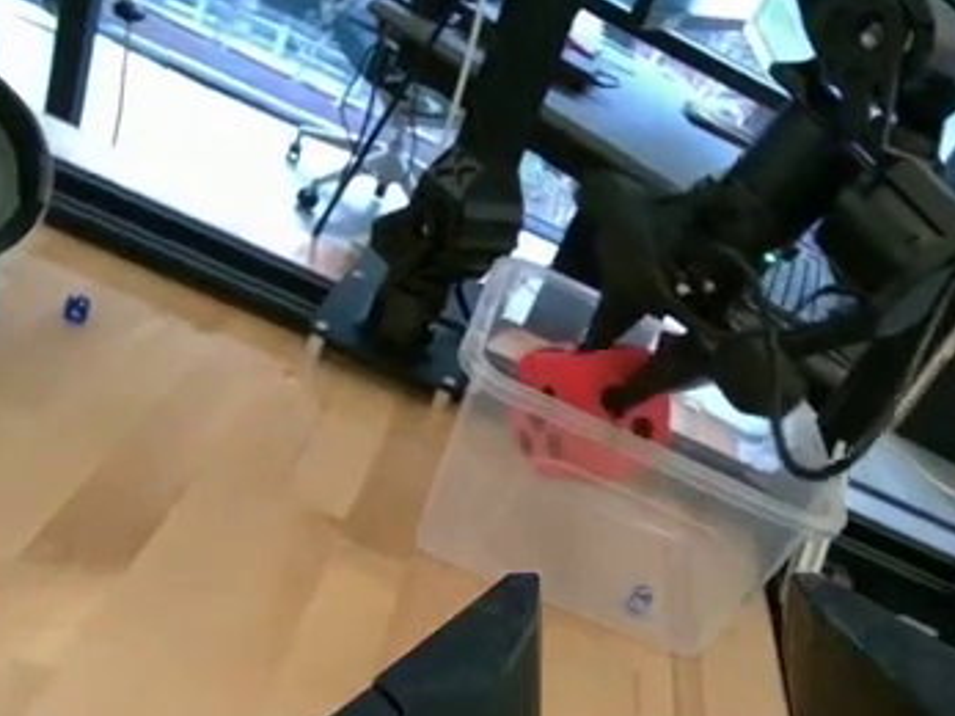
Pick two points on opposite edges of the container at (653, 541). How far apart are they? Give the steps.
Real size ≈ 22.9 cm
Edge pixels: (462, 401), (803, 541)
Apparent size = √((803 − 462)² + (541 − 401)²) = 369 px
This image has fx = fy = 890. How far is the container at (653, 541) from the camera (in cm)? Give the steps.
Distance = focal length × real size ÷ apparent size = 890 × 22.9 ÷ 369 = 55.2 cm
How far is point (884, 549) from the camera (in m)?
0.89
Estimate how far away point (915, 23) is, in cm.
44.8
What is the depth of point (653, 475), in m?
0.54
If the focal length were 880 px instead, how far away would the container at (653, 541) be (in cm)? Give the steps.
Distance = focal length × real size ÷ apparent size = 880 × 22.9 ÷ 369 = 54.6 cm
